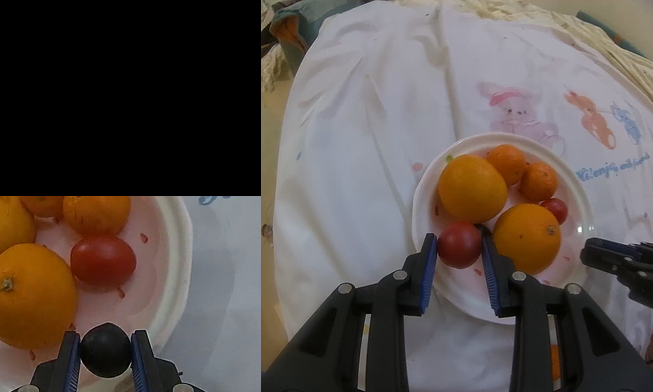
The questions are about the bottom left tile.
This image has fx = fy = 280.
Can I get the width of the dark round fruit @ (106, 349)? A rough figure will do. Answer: 22 millimetres
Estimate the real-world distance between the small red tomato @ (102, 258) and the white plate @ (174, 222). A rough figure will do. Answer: 44 millimetres
